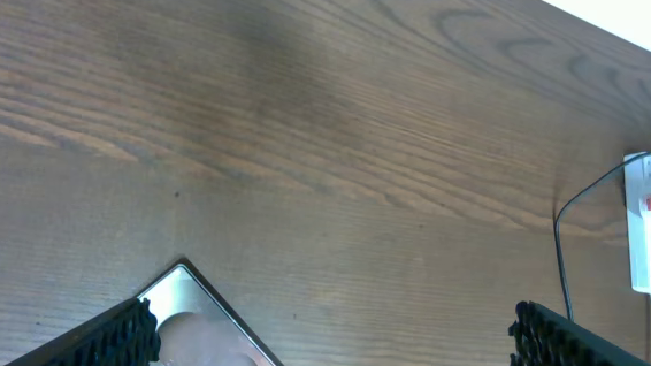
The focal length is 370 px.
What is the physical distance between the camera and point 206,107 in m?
0.356

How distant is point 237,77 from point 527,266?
0.413 m

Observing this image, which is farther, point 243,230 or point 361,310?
point 361,310

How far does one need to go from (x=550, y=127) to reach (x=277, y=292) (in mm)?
445

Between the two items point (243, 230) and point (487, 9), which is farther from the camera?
point (487, 9)

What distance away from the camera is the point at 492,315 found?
1.414 feet

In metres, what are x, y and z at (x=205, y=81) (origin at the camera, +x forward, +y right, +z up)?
(0.360, -0.113, 0.096)

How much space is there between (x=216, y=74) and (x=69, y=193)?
163 mm

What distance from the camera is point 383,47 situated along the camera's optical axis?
441mm

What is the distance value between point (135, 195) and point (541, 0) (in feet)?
2.047

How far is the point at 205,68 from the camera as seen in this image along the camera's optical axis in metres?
0.362

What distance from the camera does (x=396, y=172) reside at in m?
0.418

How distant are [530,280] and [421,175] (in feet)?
0.665

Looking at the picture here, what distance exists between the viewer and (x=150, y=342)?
9.6cm

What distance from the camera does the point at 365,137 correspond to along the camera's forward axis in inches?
16.19

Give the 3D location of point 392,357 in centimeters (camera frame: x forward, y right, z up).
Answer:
(37.9, 7.0, -18.0)

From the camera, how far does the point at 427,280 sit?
40.8cm

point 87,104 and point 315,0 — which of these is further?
point 315,0

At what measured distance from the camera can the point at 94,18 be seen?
336 mm

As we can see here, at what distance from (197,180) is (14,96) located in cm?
15.1

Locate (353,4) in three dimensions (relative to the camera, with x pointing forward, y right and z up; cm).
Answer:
(43.7, 3.3, 20.8)

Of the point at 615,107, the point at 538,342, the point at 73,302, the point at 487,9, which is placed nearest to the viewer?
the point at 538,342

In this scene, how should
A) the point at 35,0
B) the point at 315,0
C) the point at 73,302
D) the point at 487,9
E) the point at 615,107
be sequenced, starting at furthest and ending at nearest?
the point at 615,107 > the point at 487,9 > the point at 315,0 > the point at 35,0 > the point at 73,302
